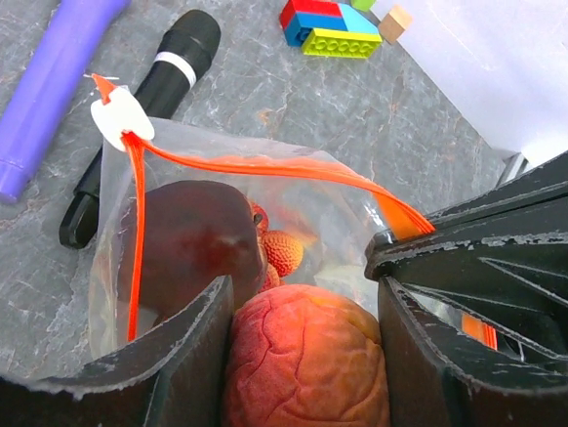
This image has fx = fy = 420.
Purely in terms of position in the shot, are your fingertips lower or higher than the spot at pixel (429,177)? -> lower
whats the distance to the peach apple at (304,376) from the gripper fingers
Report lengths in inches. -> 1.9 inches
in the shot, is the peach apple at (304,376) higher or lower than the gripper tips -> lower
